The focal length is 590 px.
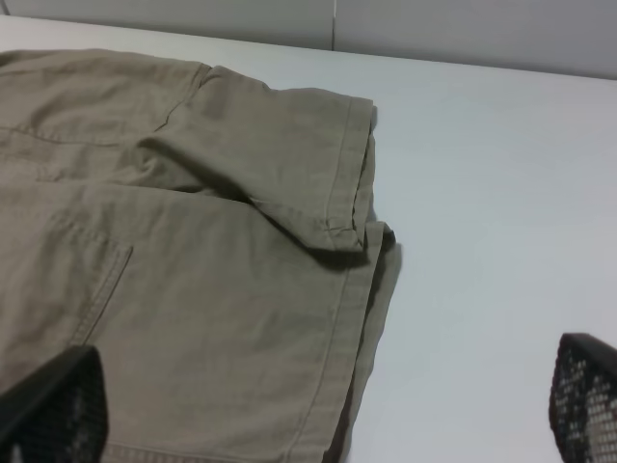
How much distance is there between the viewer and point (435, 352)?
0.407 meters

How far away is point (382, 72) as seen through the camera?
2.098ft

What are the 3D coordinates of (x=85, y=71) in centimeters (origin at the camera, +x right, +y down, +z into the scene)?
(-22.6, -16.1, 59.5)

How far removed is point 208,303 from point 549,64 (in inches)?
18.27

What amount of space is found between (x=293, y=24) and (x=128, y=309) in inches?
15.33

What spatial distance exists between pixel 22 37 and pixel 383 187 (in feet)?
1.474

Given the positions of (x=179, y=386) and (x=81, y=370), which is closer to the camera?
(x=81, y=370)

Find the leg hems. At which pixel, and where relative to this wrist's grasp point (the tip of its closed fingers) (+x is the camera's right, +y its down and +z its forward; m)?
(358, 241), offset (0.033, -0.023, 0.319)

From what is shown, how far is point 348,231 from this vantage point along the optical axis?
44.4cm

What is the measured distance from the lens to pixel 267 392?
1.259 ft

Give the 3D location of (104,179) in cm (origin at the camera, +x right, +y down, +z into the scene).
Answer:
(-17.4, -4.4, 50.0)

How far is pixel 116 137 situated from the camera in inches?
20.78

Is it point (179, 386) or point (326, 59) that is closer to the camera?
point (179, 386)

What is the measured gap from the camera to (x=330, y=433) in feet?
1.174

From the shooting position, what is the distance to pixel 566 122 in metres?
0.589

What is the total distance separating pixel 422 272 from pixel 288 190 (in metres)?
0.130

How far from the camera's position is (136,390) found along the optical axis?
38.7cm

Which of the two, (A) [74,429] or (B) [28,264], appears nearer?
(A) [74,429]
